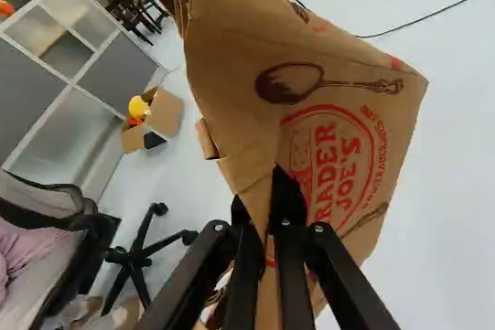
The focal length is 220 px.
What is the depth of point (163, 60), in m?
3.22
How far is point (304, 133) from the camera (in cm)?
17.8
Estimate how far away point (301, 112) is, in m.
0.17
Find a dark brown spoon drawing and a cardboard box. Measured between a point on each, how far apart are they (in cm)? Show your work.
Dark brown spoon drawing: at (287, 90), depth ≈ 14.7 cm
Cardboard box: at (161, 123), depth ≈ 175.9 cm
Gap in the image plane ≈ 87.4 cm
Depth gap = 175.9 − 14.7 = 161.2 cm
Straight-line distance = √(gap in the image plane² + depth gap²) = √(87.4² + 161.2²) = 183.4 cm
